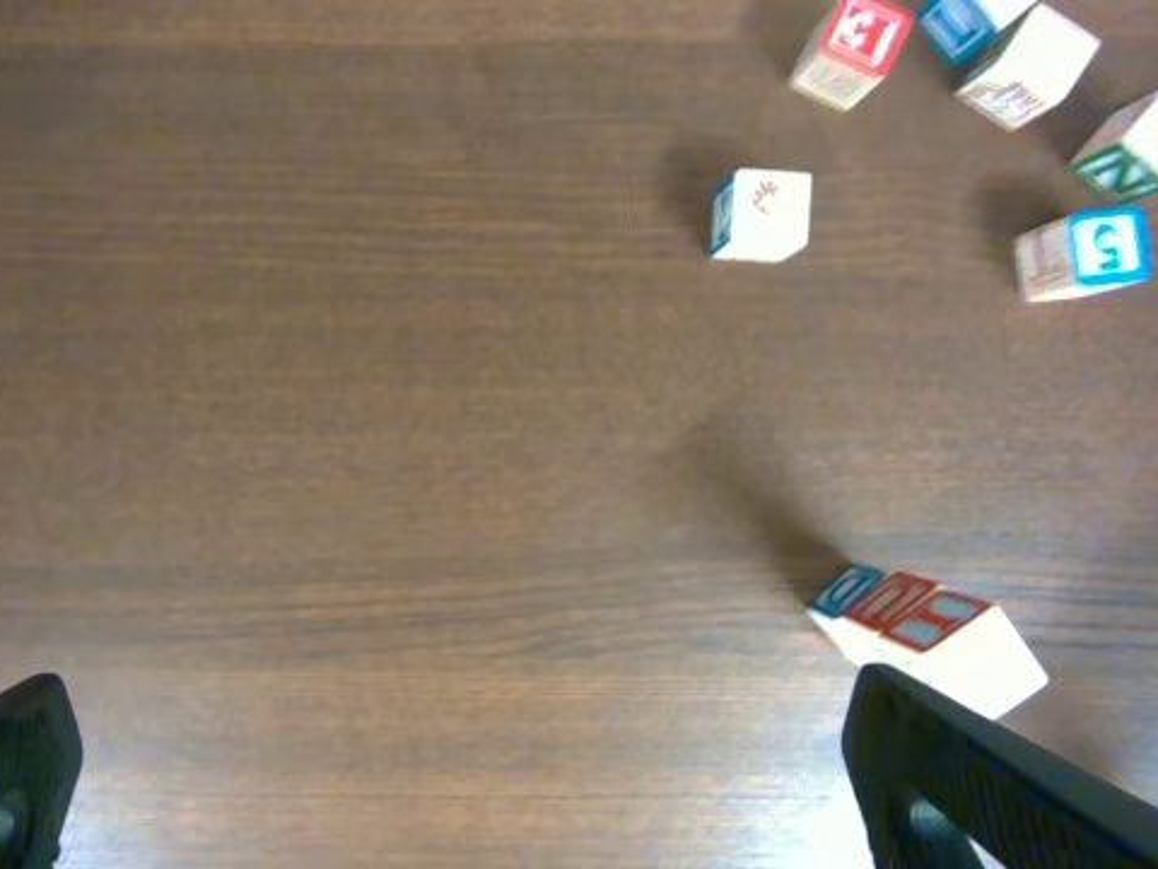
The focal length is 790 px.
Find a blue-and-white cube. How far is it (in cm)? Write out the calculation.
Position in the image: (1084, 257)
Opposite edges: (1076, 216), (1091, 292)
Size in pixels = sqrt((1091 - 1076)**2 + (292 - 216)**2) = 77 px
True size ~ 3.2 cm
Depth = focal length * true size / size in pixels = 790 * 3.2 / 77 = 32.8 cm
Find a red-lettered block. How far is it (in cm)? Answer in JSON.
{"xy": [860, 37], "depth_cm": 32.0}
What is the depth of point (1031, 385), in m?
0.347
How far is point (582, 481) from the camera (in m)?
0.345
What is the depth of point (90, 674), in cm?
34.2
